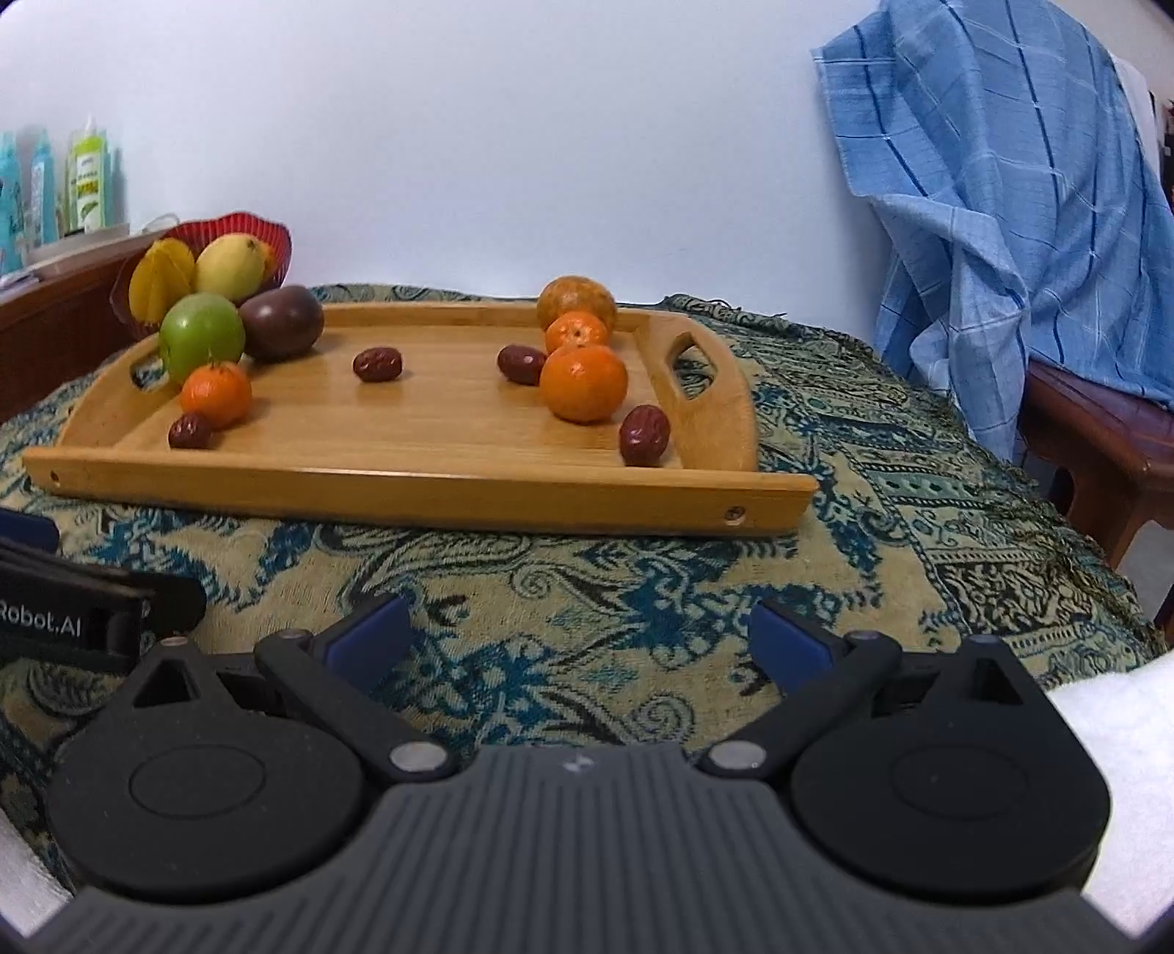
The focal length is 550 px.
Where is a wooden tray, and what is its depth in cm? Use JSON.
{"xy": [450, 445], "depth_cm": 23.4}
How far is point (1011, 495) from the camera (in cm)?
26.2
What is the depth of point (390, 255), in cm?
65.0
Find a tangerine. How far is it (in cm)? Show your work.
Pixel: (585, 382)
Edges: (539, 384), (627, 384)
Size in the image = 627 − 539 = 88 px
Actual size ≈ 4.1 cm
Depth = focal length × actual size ÷ size in the image = 550 × 4.1 ÷ 88 = 25.6 cm
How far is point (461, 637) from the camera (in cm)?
15.7
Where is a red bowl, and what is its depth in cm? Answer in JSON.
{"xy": [197, 236], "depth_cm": 50.4}
